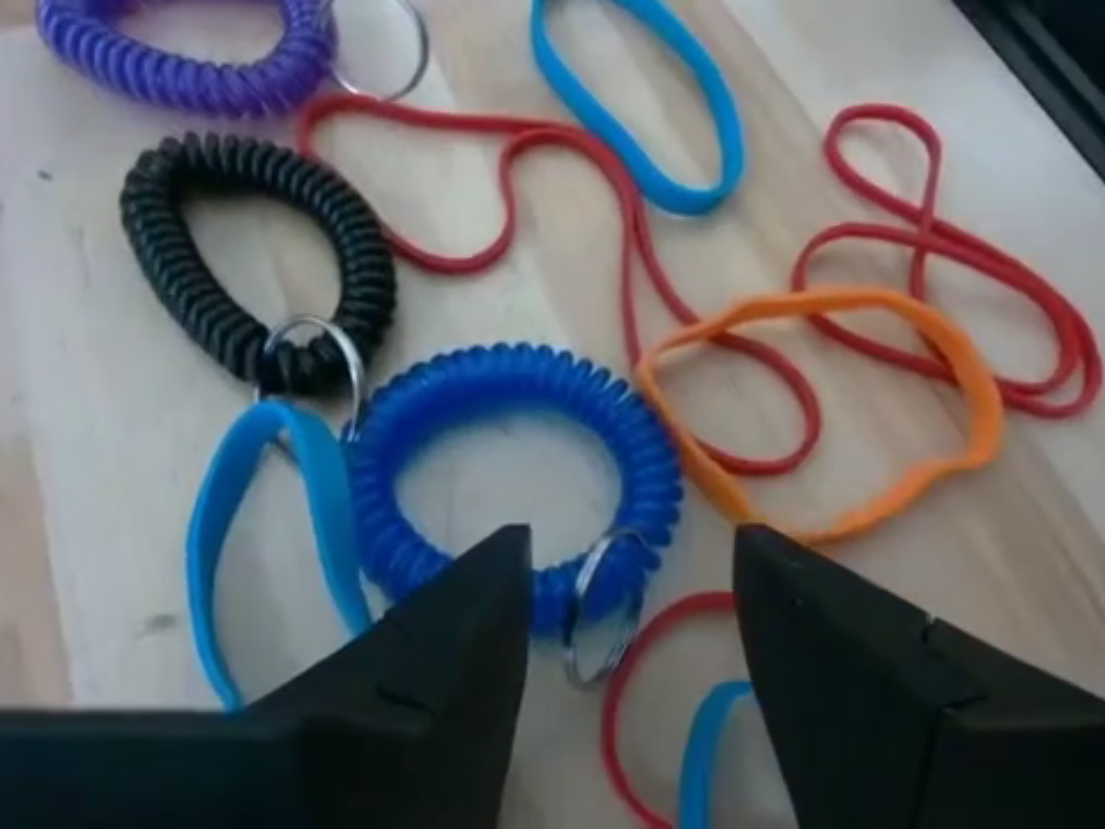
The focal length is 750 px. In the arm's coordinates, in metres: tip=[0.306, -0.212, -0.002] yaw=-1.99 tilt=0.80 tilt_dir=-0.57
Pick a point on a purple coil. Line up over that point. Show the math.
Purple coil: at (224, 90)
Where the gripper would land: (632, 559)
Offset right in the image: about -0.077 m
Offset up in the image: about 0.089 m
Image right, in the arm's axes = (cos(yaw), sin(yaw)) = (cos(-1.99), sin(-1.99)) = (-0.407, -0.913)
Image up, in the arm's axes = (-sin(yaw), cos(yaw)) = (0.913, -0.407)
Move = offset right * image right + offset up * image up = -0.077 * (-0.407, -0.913) + 0.089 * (0.913, -0.407) = (0.113, 0.034) m
Goal = tip + move = (0.306, -0.212) + (0.113, 0.034) = (0.419, -0.178) m
Length of the move = sqrt(0.113^2 + 0.034^2) = 0.118 m
Lined up already (within 0.02 m)? 0.118 >= 0.02, so no
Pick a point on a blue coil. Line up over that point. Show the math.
Blue coil: at (468, 383)
Where the gripper would land: (632, 559)
Offset right in the image: about -0.026 m
Offset up in the image: about 0.030 m
Image right, in the arm's axes = (cos(yaw), sin(yaw)) = (cos(-1.99), sin(-1.99)) = (-0.407, -0.913)
Image up, in the arm's axes = (-sin(yaw), cos(yaw)) = (0.913, -0.407)
Move = offset right * image right + offset up * image up = -0.026 * (-0.407, -0.913) + 0.030 * (0.913, -0.407) = (0.038, 0.012) m
Goal = tip + move = (0.306, -0.212) + (0.038, 0.012) = (0.344, -0.200) m
Length of the move = sqrt(0.038^2 + 0.012^2) = 0.040 m
Lined up already (within 0.02 m)? 0.040 >= 0.02, so no
